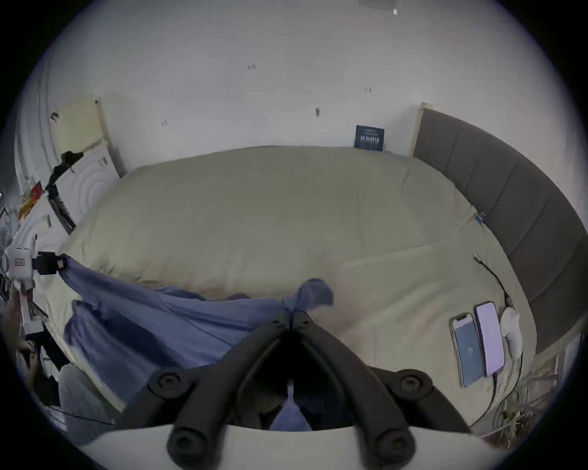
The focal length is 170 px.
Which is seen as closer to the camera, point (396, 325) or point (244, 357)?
point (244, 357)

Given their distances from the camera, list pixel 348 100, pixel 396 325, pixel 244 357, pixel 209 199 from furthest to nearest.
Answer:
pixel 348 100 > pixel 209 199 > pixel 396 325 > pixel 244 357

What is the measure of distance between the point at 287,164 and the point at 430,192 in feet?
1.784

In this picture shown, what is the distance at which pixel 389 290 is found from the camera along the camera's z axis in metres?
0.270

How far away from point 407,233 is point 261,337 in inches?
15.80

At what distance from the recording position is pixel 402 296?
0.257 metres

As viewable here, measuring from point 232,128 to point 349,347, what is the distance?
1097 millimetres

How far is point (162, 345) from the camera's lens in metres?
0.182

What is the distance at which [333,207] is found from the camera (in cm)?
43.0

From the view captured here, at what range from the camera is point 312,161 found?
66.4 centimetres

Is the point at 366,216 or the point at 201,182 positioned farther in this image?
the point at 201,182

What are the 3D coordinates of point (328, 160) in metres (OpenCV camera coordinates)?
(0.142, -0.312, 0.673)

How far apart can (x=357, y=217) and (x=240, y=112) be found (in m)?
0.866

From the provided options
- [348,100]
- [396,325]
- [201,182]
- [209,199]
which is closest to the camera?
[396,325]

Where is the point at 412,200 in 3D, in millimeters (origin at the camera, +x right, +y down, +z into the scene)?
(357, -104, 442)

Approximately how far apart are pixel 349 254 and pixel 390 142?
0.915 metres

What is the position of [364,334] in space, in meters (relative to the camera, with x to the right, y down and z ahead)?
(0.107, 0.151, 0.225)

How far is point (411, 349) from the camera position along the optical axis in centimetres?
19.5

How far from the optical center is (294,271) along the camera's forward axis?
1.008 feet

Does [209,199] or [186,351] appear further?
[209,199]

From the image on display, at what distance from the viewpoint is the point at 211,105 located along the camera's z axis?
28.90 inches

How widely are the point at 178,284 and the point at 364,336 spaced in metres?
0.345

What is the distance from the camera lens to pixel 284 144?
0.916 metres
